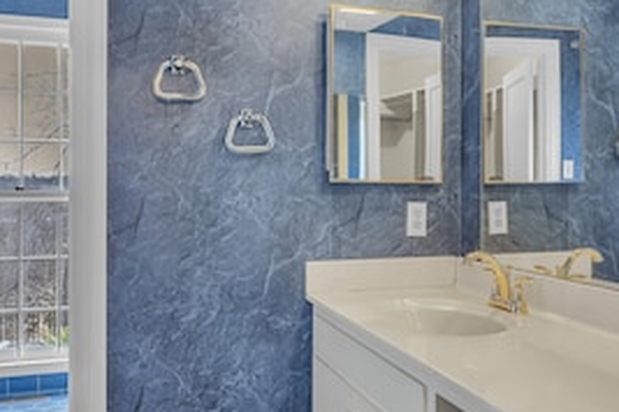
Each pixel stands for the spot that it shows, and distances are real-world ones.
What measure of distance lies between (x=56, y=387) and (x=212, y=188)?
2.47 meters

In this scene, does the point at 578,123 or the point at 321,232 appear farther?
the point at 321,232

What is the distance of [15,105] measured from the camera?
13.2ft

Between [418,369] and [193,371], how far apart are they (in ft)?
3.15

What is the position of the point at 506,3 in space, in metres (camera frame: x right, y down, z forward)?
(0.63, -0.64, 2.10)

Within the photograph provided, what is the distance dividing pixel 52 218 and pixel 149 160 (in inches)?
86.7

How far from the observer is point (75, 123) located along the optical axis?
2070 millimetres

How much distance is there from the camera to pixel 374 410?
1707 millimetres

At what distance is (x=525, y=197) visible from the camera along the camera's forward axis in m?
2.05

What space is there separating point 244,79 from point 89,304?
83 centimetres

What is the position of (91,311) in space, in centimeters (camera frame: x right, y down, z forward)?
(-64, 31, 208)

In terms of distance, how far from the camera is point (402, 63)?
91.0 inches

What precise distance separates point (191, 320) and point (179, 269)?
0.17 metres

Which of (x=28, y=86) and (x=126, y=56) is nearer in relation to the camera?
(x=126, y=56)

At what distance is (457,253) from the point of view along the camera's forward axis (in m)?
2.42

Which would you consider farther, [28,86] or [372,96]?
[28,86]

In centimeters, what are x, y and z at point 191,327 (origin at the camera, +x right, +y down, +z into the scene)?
(-36, 38, 217)

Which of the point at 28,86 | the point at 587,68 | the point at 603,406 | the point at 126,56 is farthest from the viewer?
the point at 28,86

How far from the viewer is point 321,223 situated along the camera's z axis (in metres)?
2.28

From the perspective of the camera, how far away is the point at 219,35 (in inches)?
84.6

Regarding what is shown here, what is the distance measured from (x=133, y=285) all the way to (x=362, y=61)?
1.03 m

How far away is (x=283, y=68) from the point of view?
87.4 inches

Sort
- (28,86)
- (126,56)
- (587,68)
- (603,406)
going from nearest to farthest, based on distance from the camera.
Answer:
(603,406)
(587,68)
(126,56)
(28,86)
